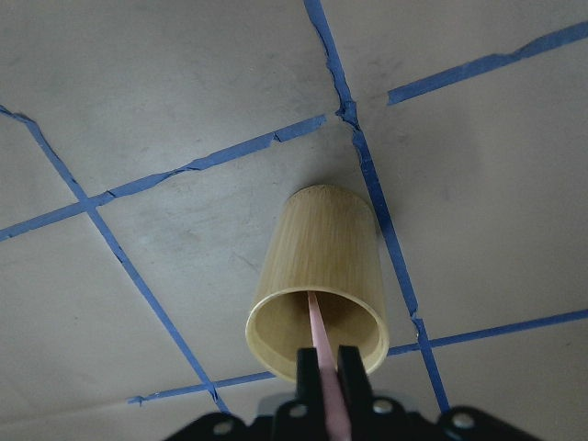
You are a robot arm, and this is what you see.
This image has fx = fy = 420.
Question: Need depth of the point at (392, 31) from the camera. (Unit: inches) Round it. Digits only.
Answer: 11

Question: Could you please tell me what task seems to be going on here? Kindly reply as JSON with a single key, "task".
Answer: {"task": "inserting a pink stick-like object into a cup, or taking it out"}

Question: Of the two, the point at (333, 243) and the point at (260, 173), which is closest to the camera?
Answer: point at (333, 243)

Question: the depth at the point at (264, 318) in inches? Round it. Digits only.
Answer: 11

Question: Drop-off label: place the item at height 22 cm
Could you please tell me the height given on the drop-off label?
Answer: The drop-off label gives a height of 22 cm.

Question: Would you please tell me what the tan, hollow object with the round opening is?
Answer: It looks like a cup.

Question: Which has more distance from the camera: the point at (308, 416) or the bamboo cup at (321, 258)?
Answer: bamboo cup at (321, 258)

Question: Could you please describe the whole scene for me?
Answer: A tan cup sits on a grey surface marked with crossing lines of blue tape. A dark gripper at the bottom edge is in view along with a long pink object that reaches into the cup's opening.

